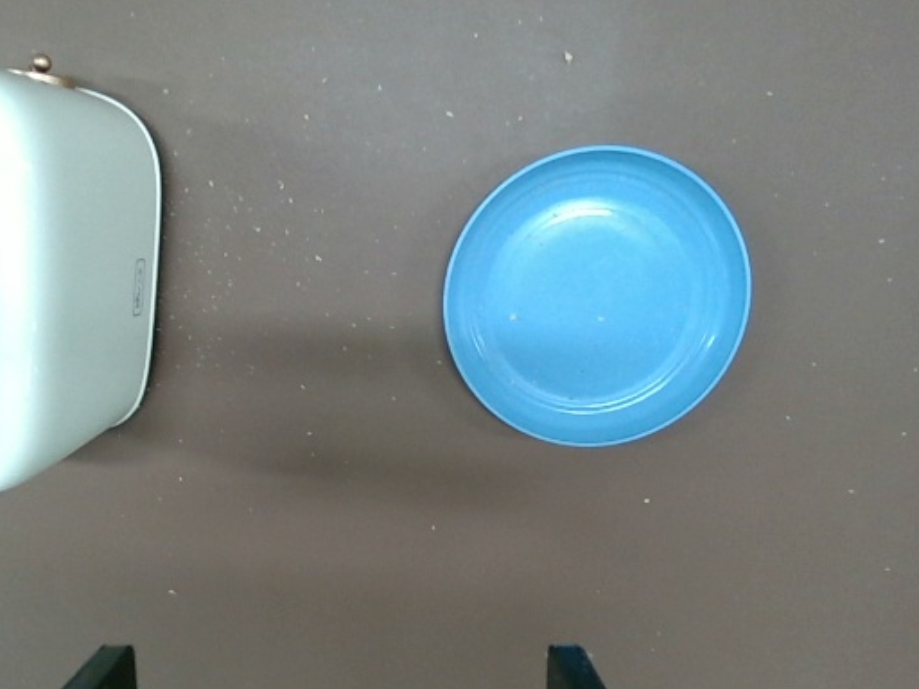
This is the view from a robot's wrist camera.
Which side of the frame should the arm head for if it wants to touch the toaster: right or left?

left

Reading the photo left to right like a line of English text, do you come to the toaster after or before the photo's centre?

before

